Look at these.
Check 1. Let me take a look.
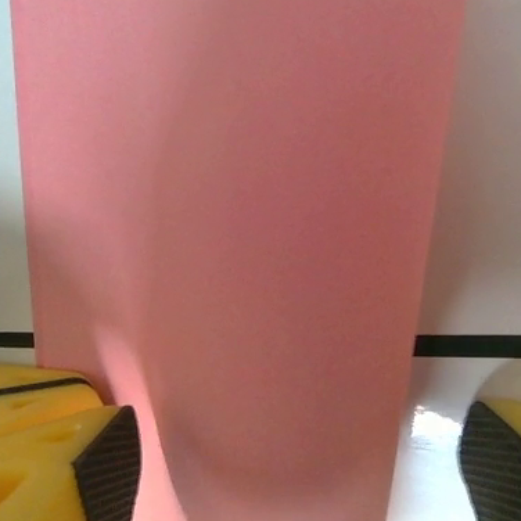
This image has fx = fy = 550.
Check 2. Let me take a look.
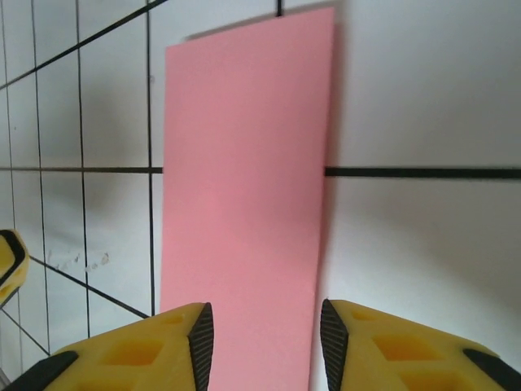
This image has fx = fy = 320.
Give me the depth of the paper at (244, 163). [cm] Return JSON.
{"estimate_cm": 15.5}
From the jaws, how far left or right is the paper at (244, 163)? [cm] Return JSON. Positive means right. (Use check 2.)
{"right_cm": -1.0}
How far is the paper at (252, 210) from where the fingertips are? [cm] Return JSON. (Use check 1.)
{"estimate_cm": 3.9}
